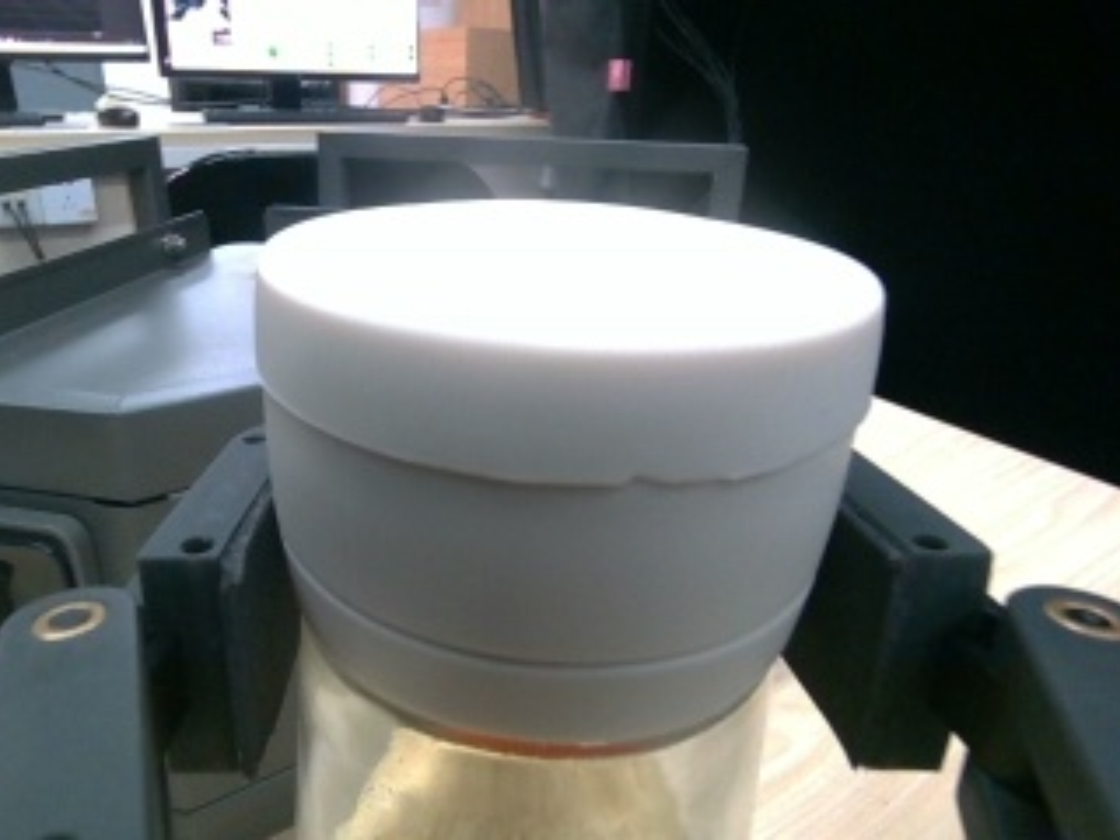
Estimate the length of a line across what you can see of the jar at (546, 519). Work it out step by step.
Real span ≈ 5.1 cm
Opposite edges: (281, 519), (831, 519)
Span in pixels = 831 - 281 = 550 px
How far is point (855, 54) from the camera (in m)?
1.268
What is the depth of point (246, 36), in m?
1.677
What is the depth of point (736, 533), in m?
0.062
